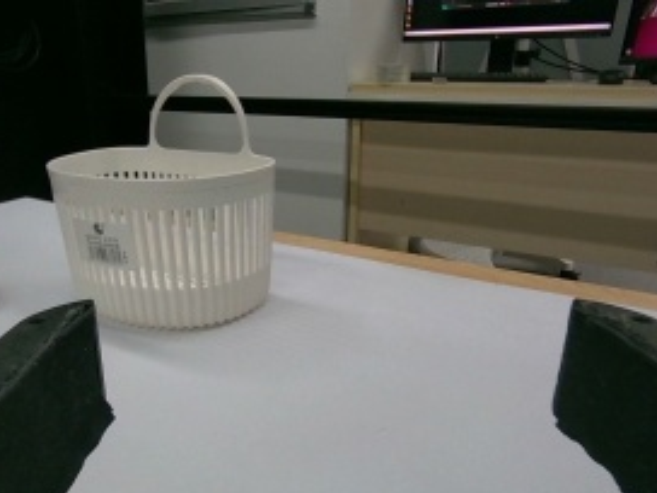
### Which object has the greater depth, the small label at (105, 242) or the handle at (204, 78)?
A) the handle
B) the small label
A

### What's the small label at (105, 242)'s width?
25 mm

### I need the actual distance from the handle at (204, 78) to the white basket at (165, 211), not the on-screen one.
A) 195 mm
B) 125 mm
C) 303 mm
B

### Depth estimate for the white basket at (165, 211), please.
A) 146 mm
B) 307 mm
B

